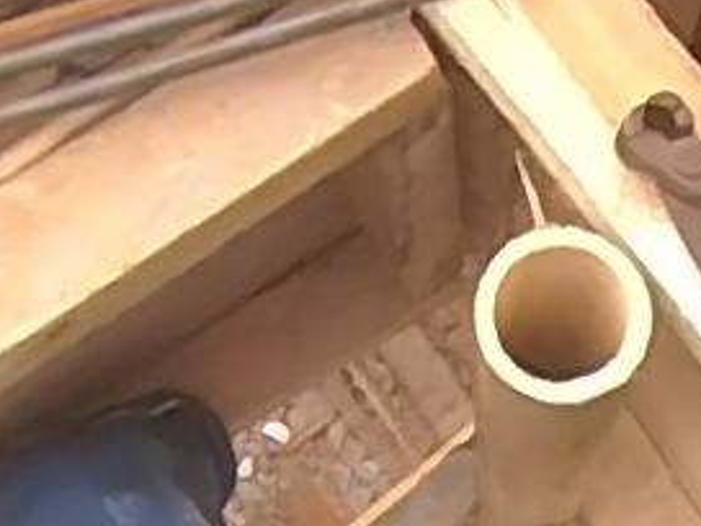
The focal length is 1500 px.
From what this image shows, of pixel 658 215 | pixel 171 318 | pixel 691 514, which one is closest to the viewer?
pixel 658 215

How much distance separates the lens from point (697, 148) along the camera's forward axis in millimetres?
495

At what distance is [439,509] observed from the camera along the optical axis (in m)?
1.052

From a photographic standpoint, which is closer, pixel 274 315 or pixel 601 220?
pixel 601 220

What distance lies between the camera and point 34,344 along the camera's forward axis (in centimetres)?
53.6

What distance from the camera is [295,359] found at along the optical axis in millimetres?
815

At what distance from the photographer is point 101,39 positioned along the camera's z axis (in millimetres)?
533

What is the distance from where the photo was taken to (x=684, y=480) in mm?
940

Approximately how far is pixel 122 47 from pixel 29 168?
55mm

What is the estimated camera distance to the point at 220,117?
1.775ft

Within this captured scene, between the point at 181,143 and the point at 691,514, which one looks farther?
the point at 691,514

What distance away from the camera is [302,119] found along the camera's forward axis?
539mm

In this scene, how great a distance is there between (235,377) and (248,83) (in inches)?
11.77

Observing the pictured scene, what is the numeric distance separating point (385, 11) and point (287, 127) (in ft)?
0.178

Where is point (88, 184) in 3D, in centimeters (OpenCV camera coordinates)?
(-9.2, -2.8, 53.4)

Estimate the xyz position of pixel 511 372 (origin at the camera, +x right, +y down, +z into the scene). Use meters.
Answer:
(0.054, 0.037, 0.501)

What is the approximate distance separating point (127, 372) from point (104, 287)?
0.278m

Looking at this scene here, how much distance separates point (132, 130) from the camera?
1.770ft

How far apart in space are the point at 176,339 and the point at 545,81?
337mm

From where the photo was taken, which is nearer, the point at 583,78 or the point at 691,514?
the point at 583,78

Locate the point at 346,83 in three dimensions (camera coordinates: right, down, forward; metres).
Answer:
(-0.001, -0.065, 0.542)

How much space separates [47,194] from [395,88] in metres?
0.129

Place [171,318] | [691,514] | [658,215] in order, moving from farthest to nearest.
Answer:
1. [691,514]
2. [171,318]
3. [658,215]
